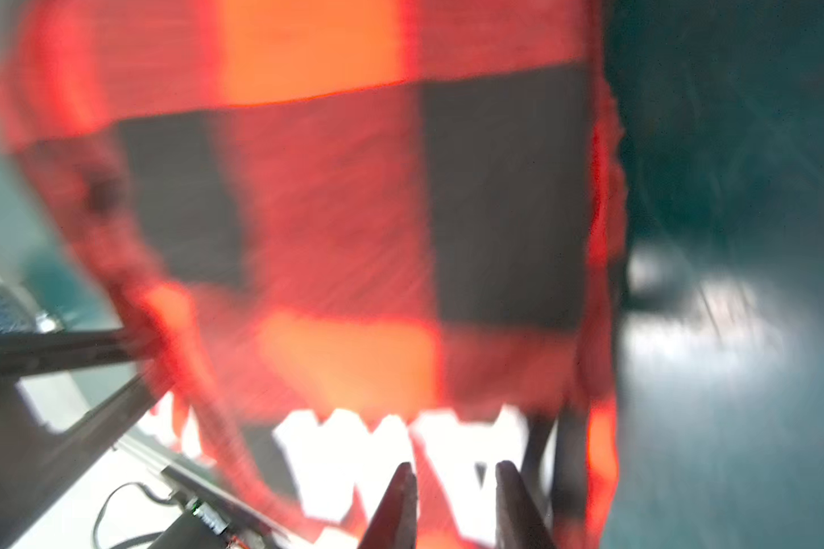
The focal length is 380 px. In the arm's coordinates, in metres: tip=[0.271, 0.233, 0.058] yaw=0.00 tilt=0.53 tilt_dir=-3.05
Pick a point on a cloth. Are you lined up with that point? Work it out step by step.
Cloth: pixel (309, 130)
Spot straight below the gripper: (468, 434)
Offset right in the picture ≈ -0.033 m
Offset up in the picture ≈ 0.075 m
Picture right, in the arm's axes = (cos(yaw), sin(yaw)) = (cos(0.00), sin(0.00)) = (1.000, 0.000)
Picture up, in the arm's axes = (-sin(yaw), cos(yaw)) = (0.000, 1.000)
Move = offset right × picture right + offset up × picture up = -0.033 × (1.000, 0.000) + 0.075 × (0.000, 1.000) = (-0.033, 0.075) m
Goal = tip + move = (0.271, 0.233) + (-0.033, 0.075) = (0.238, 0.308) m
Distance to move = √((-0.033)² + 0.075²) = 0.082 m
Lined up (within 0.02 m)? 0.082 ≥ 0.02, so no
